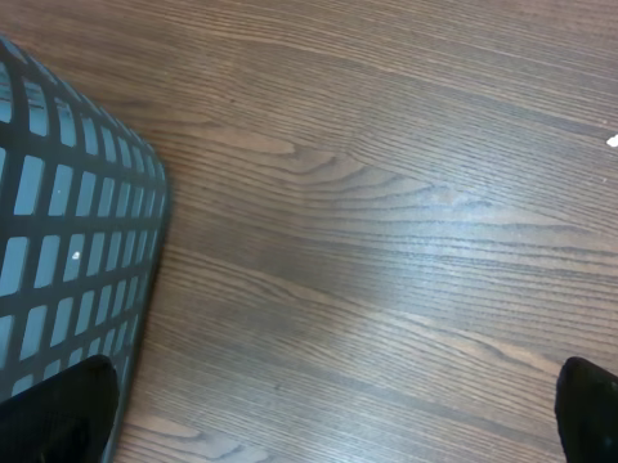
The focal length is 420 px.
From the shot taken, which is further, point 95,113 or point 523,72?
point 523,72

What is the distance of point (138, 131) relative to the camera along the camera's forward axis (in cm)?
40.6

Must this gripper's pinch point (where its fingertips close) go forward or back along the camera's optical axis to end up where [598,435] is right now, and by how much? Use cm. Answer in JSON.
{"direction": "back", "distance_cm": 1.9}

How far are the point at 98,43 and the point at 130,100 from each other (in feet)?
0.21

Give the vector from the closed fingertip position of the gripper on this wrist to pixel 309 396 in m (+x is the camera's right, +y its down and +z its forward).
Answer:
(-0.003, 0.121, 0.295)

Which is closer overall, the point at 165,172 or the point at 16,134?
the point at 16,134

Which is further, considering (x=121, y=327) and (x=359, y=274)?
(x=359, y=274)

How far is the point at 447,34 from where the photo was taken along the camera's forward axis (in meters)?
0.38

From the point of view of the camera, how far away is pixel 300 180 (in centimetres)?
39.0

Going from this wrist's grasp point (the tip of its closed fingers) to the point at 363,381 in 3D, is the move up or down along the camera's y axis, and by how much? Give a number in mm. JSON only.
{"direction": "down", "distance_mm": 105}

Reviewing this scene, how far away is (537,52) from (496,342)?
269 millimetres

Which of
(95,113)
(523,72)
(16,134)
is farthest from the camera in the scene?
(523,72)

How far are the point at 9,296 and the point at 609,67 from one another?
1.571ft

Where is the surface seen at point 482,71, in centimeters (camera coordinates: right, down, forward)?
(15.9, -14.7, 37.3)

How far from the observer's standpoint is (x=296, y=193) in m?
0.39

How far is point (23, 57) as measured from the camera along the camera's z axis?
0.664 feet

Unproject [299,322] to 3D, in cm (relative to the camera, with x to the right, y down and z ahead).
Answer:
(-0.9, 8.5, 39.1)

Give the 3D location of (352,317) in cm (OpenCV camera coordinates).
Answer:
(4.0, 7.9, 38.6)

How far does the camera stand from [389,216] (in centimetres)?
38.2

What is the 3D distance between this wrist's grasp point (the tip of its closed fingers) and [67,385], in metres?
0.05

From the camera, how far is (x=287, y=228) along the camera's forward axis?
392 millimetres

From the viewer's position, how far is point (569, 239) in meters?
0.37

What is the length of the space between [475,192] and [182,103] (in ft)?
0.94

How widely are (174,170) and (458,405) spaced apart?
13.57 inches

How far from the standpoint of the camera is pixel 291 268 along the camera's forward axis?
1.284 ft

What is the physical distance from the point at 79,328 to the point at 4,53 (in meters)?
0.17

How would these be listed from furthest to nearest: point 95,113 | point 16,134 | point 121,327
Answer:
1. point 121,327
2. point 95,113
3. point 16,134
